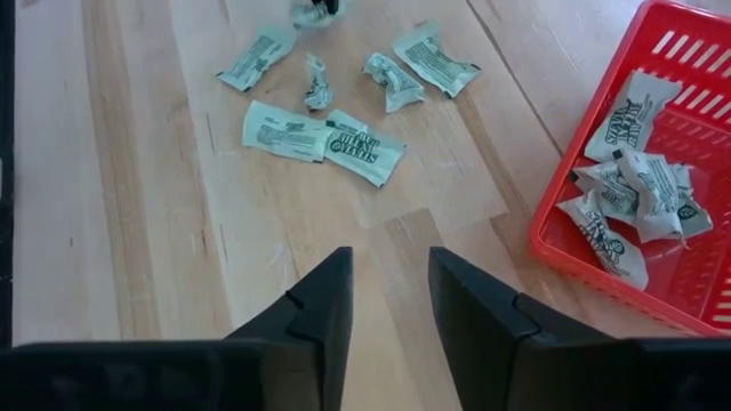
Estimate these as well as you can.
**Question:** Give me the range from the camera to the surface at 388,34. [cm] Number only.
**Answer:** 27.4

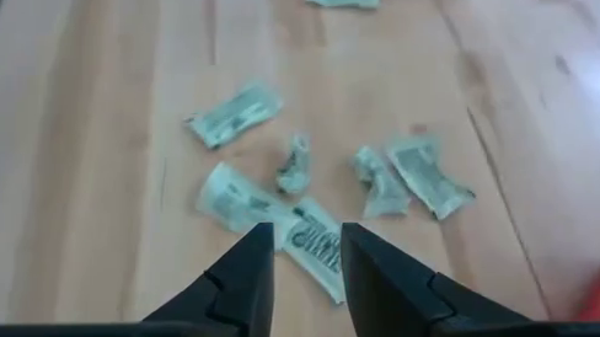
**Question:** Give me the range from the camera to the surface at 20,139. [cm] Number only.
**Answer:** 26.2

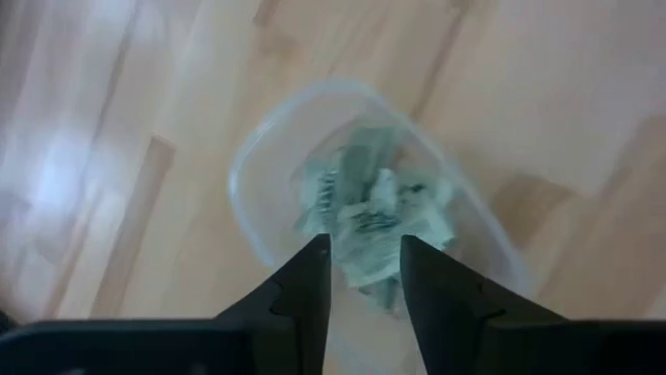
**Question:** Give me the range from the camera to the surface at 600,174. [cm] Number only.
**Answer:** 16.5

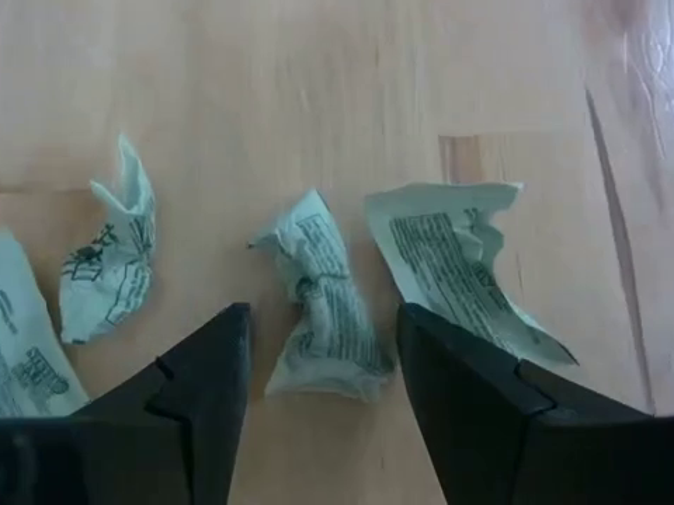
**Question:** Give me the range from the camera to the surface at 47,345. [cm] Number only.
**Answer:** 9.8

